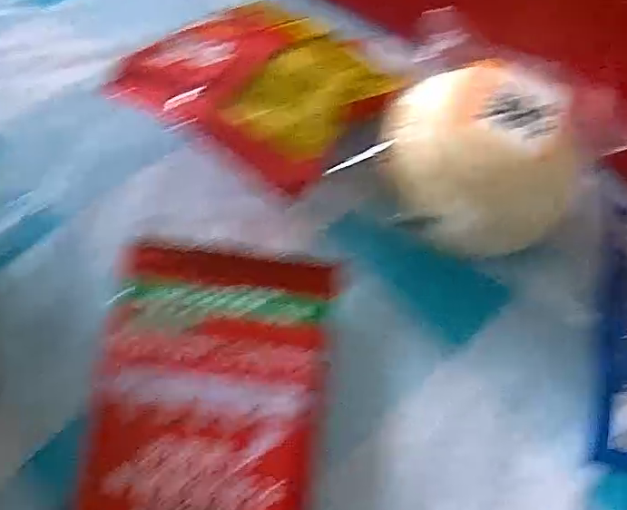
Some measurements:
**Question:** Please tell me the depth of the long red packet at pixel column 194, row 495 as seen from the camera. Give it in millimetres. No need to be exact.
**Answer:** 145 mm

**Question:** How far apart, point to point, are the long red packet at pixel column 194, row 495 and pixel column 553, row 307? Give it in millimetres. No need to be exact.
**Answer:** 124 mm

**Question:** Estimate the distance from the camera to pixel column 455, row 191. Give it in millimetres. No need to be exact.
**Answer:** 186 mm

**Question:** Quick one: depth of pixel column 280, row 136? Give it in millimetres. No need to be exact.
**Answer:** 189 mm

